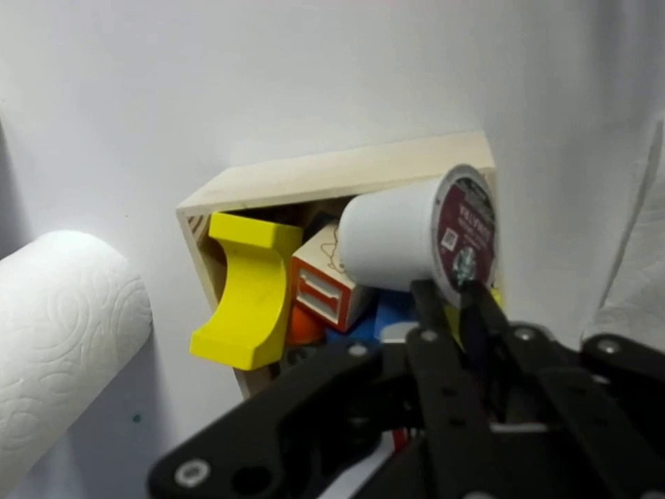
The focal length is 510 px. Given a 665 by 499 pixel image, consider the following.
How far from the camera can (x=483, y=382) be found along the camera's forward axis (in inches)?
5.41

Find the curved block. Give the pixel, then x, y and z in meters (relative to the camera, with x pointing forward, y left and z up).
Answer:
[253,292], at (0.205, 0.031, -0.017)

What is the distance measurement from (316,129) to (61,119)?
0.136 metres

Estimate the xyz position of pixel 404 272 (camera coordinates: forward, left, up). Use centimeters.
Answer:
(16.6, -2.4, -0.7)

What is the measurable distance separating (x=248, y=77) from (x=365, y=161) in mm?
73

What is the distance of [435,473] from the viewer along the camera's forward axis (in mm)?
73

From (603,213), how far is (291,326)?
15.8 centimetres

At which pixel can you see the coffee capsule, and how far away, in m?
(386, 239), 0.167 m

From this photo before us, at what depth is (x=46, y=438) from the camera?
9.55 inches

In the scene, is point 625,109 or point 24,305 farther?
point 24,305

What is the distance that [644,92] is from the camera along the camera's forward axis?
0.212 meters

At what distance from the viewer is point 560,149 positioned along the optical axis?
0.230 metres

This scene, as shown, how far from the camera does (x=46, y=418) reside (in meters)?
0.238

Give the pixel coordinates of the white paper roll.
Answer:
(18, 347)

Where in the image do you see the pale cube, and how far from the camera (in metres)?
(321, 285), 0.193 metres

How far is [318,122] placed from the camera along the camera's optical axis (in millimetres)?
247

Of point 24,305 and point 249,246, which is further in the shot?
point 24,305

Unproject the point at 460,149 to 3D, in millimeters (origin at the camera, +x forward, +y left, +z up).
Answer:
(210, -54, 42)

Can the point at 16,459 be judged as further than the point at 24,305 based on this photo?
No

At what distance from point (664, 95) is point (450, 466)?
0.687ft

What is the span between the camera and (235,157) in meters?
0.263
